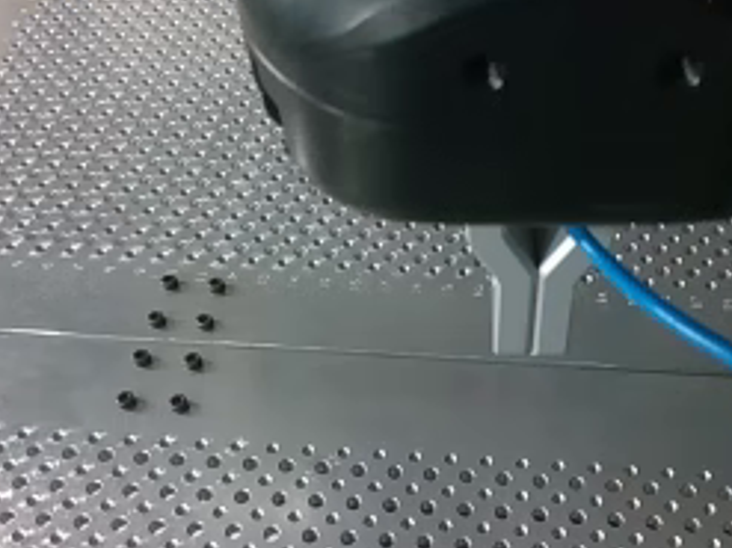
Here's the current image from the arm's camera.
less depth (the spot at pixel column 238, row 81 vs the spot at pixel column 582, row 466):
The spot at pixel column 582, row 466.
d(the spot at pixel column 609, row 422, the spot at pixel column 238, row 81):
0.41 m.
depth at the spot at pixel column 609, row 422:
0.50 m.
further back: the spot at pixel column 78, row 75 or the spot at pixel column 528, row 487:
The spot at pixel column 78, row 75.
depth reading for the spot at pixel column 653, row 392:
0.51 m.
